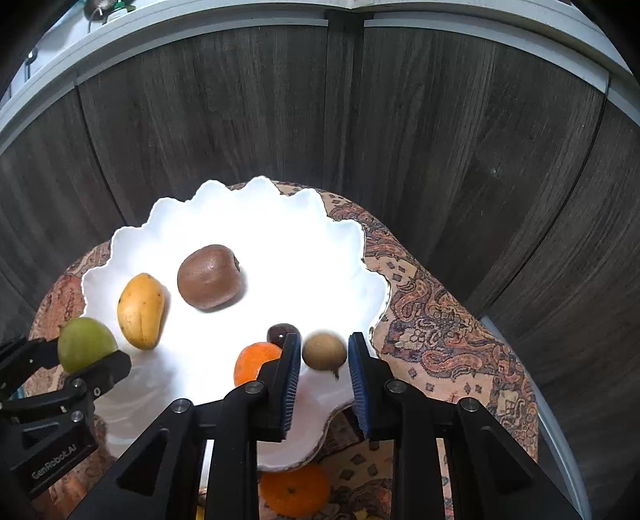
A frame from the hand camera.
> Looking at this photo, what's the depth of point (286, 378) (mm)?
86
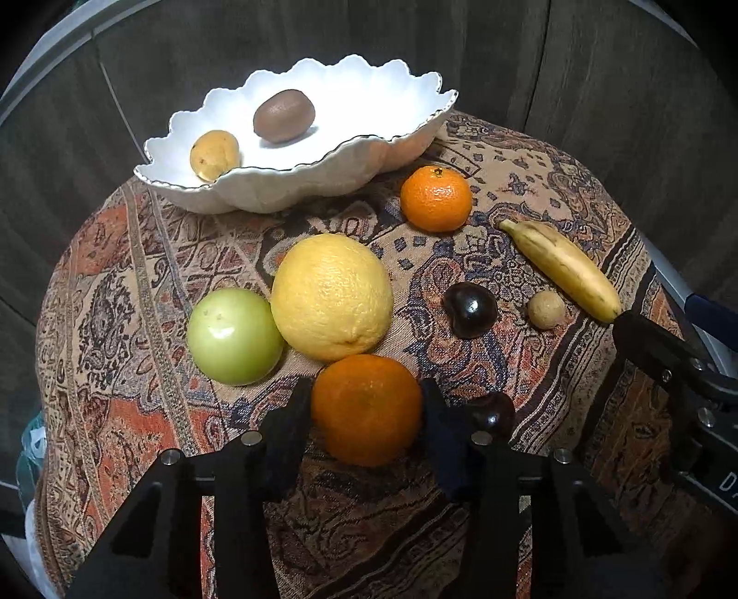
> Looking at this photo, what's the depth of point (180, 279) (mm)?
170
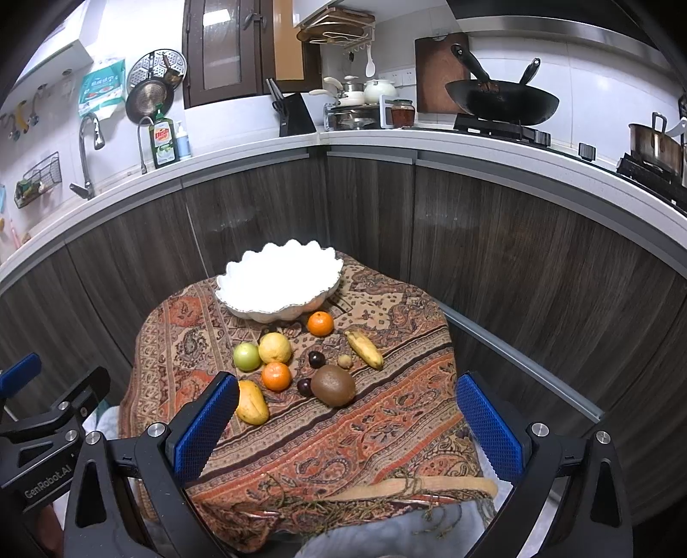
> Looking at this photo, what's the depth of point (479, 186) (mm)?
410
